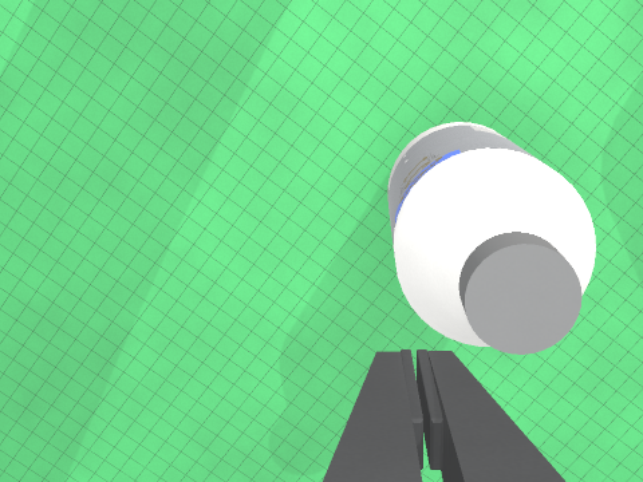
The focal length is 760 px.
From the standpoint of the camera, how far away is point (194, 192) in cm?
34.4

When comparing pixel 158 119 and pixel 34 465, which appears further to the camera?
pixel 34 465

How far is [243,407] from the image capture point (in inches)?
14.52

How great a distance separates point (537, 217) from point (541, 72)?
0.13 meters

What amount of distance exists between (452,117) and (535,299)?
0.15m

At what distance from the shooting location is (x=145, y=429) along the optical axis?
375mm

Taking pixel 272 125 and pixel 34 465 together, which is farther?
pixel 34 465

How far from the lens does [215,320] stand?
35.9cm

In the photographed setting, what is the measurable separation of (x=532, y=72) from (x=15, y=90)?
0.22 m

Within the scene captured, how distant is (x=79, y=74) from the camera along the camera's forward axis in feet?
1.10

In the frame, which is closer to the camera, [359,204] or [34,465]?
[359,204]

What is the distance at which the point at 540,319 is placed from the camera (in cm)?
19.4

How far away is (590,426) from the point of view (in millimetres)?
360

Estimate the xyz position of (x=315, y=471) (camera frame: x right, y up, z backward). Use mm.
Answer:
(-3, -114, -375)

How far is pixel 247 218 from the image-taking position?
1.133ft

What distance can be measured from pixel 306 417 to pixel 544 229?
194 millimetres

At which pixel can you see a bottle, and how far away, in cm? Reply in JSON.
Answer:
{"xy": [488, 240], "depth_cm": 20.2}

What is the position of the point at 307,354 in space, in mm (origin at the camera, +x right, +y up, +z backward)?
(-7, -53, -360)
